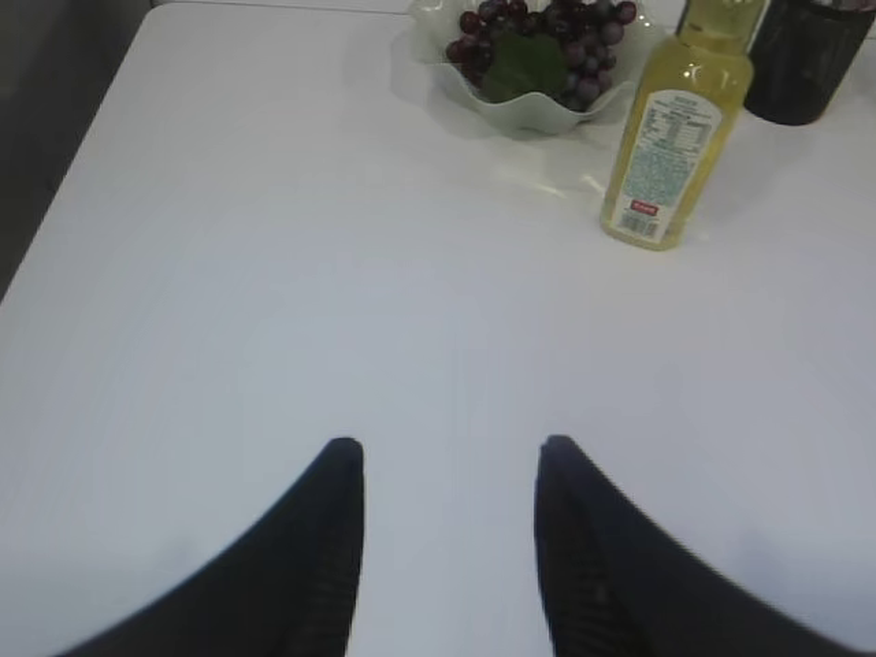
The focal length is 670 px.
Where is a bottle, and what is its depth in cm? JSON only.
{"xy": [678, 126], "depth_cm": 40.8}
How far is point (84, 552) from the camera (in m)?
0.34
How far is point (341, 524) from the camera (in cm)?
9.6
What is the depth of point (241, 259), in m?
0.46
